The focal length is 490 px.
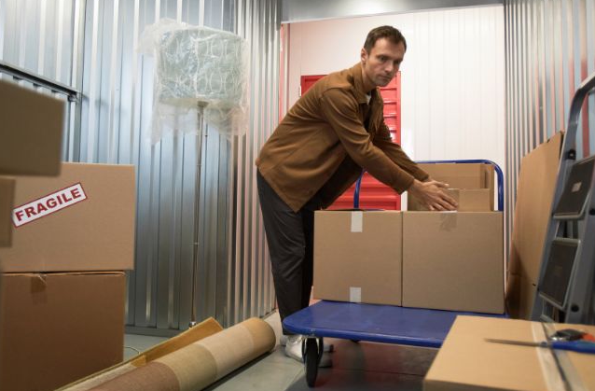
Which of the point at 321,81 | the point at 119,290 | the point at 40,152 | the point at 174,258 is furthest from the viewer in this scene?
the point at 174,258

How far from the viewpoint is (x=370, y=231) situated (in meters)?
2.17

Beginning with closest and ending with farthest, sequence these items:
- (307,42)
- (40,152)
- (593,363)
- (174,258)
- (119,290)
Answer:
1. (40,152)
2. (593,363)
3. (119,290)
4. (174,258)
5. (307,42)

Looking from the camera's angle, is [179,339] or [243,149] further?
[243,149]

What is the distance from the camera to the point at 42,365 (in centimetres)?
172

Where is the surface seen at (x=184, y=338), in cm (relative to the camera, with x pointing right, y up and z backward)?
(-47, -59, -204)

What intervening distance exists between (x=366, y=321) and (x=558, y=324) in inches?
32.1

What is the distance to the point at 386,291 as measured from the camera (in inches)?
84.1

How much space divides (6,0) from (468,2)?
2.72 m

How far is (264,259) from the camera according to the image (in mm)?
3273

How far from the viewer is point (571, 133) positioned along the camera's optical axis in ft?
4.79

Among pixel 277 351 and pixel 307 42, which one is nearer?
pixel 277 351

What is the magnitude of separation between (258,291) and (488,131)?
8.87 feet

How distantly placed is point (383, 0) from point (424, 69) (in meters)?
1.51

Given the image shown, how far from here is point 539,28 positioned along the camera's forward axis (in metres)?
2.16

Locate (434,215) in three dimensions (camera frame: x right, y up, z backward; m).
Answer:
(0.57, -0.08, -2.05)

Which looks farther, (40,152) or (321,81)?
(321,81)

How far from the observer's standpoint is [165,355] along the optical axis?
189 cm

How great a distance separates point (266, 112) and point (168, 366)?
2043 mm

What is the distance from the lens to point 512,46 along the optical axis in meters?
3.06

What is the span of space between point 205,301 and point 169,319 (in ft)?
0.74

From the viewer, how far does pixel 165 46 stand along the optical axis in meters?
2.41

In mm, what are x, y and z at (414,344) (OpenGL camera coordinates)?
(371, -474, -1568)
